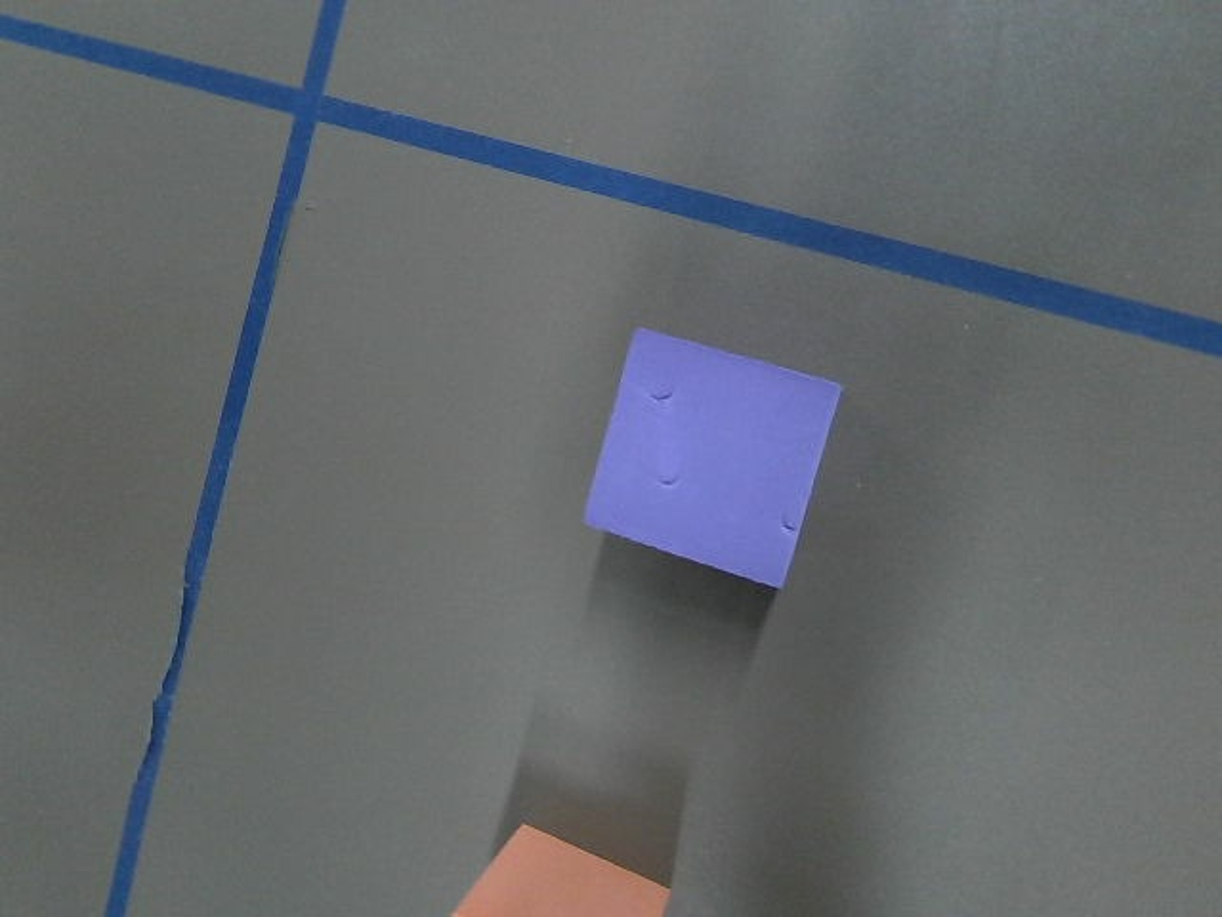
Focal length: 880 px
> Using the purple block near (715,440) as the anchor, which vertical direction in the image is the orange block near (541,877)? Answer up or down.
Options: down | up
down
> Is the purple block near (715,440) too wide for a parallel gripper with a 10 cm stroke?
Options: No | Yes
No
